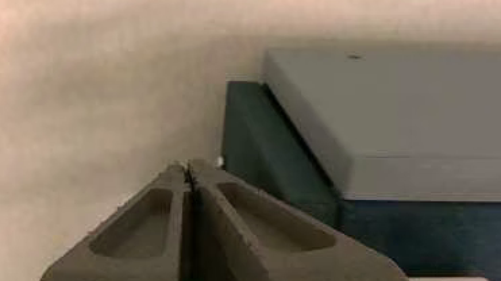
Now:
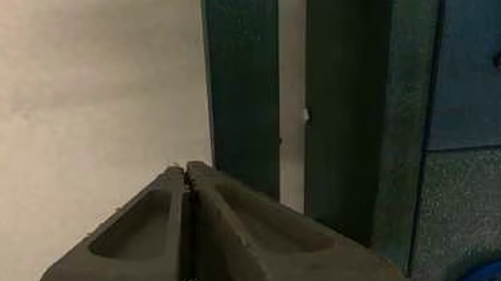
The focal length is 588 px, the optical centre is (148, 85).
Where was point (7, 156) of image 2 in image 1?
out of view
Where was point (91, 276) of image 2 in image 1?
on the gripper
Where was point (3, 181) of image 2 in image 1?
out of view
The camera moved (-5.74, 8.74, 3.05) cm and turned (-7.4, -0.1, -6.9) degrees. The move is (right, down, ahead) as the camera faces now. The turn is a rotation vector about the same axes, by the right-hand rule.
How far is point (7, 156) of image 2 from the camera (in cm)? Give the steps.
In image 1: out of view, so can't triangulate
Depth by eye ~ 24.3 cm
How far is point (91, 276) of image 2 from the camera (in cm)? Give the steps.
In image 1: it moves with the camera, so can't triangulate
Depth by eye ~ 8.2 cm
